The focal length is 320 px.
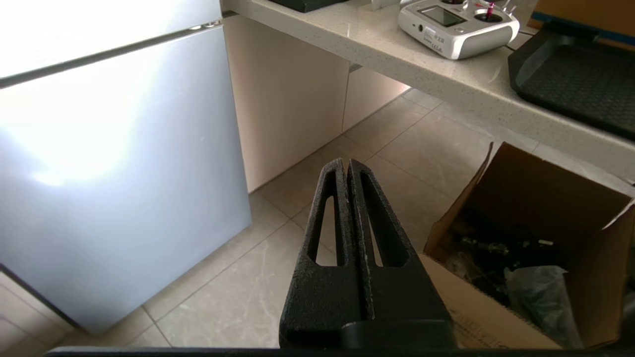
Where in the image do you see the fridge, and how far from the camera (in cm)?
(114, 163), 70.7 cm

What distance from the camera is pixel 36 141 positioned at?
57.7 cm

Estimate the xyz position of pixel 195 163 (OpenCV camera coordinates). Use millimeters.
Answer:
(-339, -45, 877)

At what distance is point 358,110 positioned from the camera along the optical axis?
5.229ft

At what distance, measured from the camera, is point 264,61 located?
3.187 ft

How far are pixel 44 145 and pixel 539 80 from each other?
2.837 ft

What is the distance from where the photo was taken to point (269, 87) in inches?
41.13

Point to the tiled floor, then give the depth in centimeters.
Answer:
[258, 277], 111.7 centimeters

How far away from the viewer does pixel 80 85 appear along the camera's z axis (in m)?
0.583

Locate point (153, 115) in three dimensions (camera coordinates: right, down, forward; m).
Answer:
(-0.373, -0.146, 0.718)

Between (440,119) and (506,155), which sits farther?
(440,119)

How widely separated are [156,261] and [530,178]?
1.255 m

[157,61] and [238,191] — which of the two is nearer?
[157,61]

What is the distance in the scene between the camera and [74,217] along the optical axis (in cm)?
69.9

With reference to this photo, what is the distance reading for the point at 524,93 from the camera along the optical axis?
17.64 inches

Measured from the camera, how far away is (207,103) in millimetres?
810

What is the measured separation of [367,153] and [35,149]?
128.3 centimetres

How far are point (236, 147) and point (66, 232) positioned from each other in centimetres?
46.3
